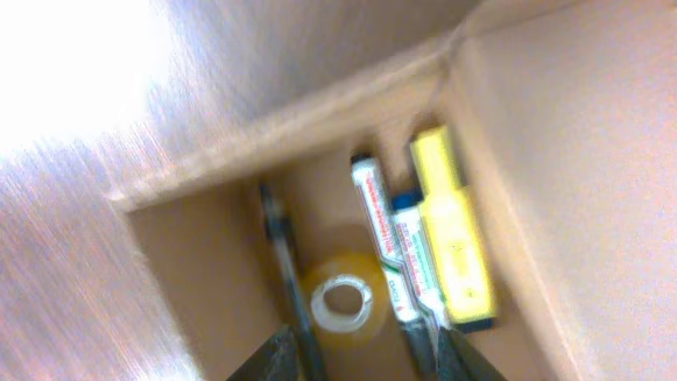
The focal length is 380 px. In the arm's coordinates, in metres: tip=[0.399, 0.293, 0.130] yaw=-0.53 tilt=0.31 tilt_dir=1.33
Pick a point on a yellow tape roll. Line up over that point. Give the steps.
Yellow tape roll: at (351, 272)
Spot straight below the gripper: (390, 239)
Error right in the image ~ -0.023 m
Error up in the image ~ -0.020 m
Image right, in the arm's axes = (cos(yaw), sin(yaw)) = (cos(-0.53), sin(-0.53)) = (0.863, -0.506)
Image up, in the arm's axes = (-sin(yaw), cos(yaw)) = (0.506, 0.863)
Move = error right * image right + error up * image up = -0.023 * (0.863, -0.506) + (-0.020) * (0.506, 0.863) = (-0.030, -0.006) m
Goal = tip + move = (0.399, 0.293) + (-0.030, -0.006) = (0.369, 0.287) m
Distance to move = sqrt((-0.030)**2 + (-0.006)**2) = 0.031 m
Lined up before the move (within 0.02 m)? 0.031 >= 0.02, so no
